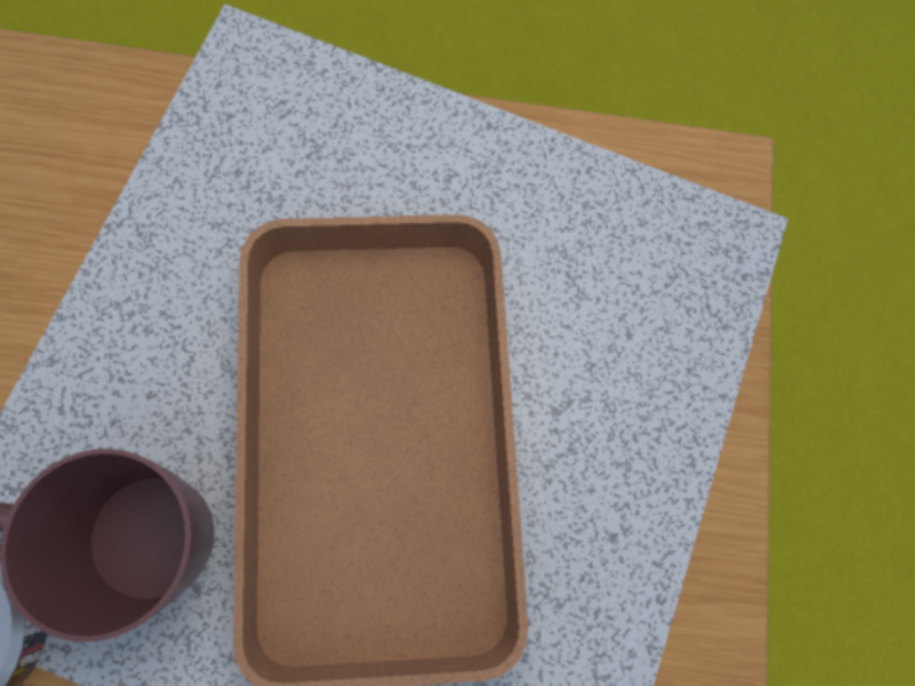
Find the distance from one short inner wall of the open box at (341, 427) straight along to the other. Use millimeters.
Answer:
223 millimeters
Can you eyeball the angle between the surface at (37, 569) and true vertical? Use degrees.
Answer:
5°
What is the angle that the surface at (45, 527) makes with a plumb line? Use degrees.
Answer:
5°
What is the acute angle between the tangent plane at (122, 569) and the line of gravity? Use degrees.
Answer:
90°
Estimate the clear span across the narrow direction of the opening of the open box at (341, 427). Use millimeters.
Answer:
129 millimeters
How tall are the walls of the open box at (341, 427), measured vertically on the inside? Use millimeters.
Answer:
40 millimeters
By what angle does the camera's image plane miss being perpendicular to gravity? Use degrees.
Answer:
14°
